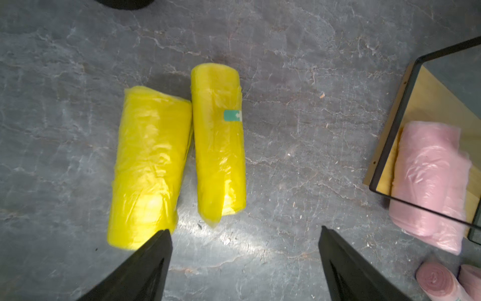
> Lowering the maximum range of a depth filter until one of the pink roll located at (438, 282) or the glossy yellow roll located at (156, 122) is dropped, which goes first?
the pink roll
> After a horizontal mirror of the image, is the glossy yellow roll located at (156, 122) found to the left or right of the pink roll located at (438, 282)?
right
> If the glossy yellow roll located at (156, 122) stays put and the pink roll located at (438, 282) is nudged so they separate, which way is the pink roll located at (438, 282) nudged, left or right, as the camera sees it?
right
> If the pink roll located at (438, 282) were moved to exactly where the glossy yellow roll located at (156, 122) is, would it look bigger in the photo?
yes
